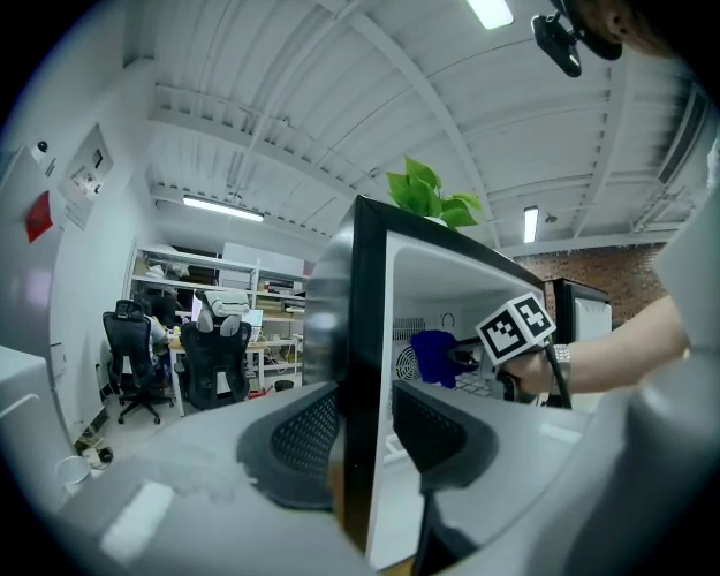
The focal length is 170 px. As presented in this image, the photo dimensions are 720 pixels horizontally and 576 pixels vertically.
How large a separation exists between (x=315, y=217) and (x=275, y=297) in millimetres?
1686

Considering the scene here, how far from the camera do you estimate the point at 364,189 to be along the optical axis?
236.7 centimetres

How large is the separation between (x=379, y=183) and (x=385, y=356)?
2601mm

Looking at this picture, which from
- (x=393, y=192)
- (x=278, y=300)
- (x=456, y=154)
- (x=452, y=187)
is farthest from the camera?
(x=278, y=300)

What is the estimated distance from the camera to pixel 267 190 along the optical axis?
7.721 ft

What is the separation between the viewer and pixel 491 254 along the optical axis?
16.1 centimetres

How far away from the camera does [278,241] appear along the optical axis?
3696 millimetres

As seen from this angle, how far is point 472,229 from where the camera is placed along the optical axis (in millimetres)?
2890

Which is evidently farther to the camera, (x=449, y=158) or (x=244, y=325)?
(x=449, y=158)

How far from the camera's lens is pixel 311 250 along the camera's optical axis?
13.601 ft

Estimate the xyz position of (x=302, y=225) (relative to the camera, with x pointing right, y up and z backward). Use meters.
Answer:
(-1.214, 1.330, -3.477)

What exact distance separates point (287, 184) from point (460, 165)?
232.2 centimetres

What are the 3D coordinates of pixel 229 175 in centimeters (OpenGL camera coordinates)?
(-186.5, 162.3, -192.6)

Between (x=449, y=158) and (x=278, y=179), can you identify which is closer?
(x=449, y=158)

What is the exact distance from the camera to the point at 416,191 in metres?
0.28

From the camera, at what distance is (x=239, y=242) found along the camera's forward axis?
11.530 ft

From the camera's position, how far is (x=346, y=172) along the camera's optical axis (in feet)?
6.68

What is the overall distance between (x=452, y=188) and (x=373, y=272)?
8.950 ft

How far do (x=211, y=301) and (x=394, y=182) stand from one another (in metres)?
1.26

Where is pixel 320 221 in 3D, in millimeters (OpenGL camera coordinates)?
(-780, 1324, -3317)

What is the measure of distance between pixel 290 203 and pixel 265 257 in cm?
165.2

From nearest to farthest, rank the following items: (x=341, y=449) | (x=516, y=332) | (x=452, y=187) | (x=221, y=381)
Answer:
(x=341, y=449), (x=516, y=332), (x=221, y=381), (x=452, y=187)

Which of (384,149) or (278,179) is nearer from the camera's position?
(384,149)
